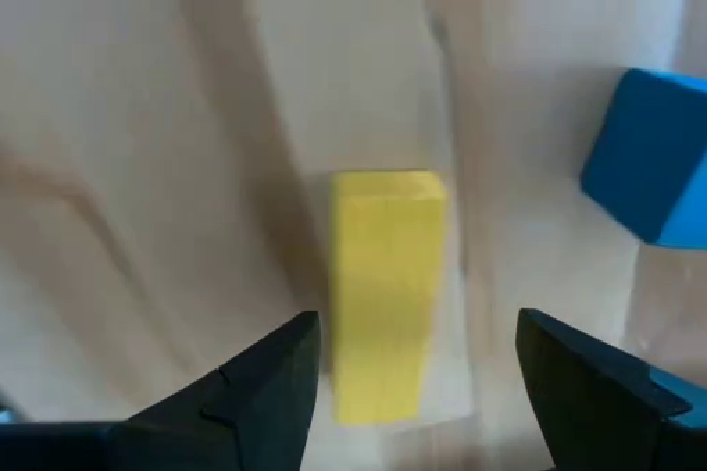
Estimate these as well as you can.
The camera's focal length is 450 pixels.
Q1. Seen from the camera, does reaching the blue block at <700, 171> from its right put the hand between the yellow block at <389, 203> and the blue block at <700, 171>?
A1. no

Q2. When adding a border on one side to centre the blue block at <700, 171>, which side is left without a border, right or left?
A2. left

